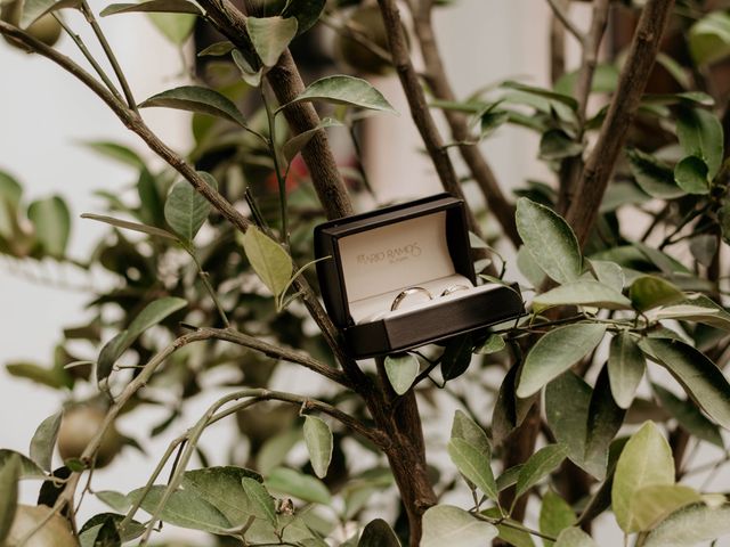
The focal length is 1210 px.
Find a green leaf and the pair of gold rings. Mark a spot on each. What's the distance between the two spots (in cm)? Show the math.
Green leaf: pixel (346, 94), depth ≈ 59.8 cm
Pair of gold rings: pixel (422, 291), depth ≈ 65.3 cm
Difference in the image plane ≈ 10.6 cm
Depth difference = 65.3 - 59.8 = 5.5 cm
Distance = √(difference in the image plane² + depth difference²) = √(10.6² + 5.5²) = 11.9 cm
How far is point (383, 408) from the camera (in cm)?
63.0
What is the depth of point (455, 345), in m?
0.62
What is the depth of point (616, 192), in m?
0.81
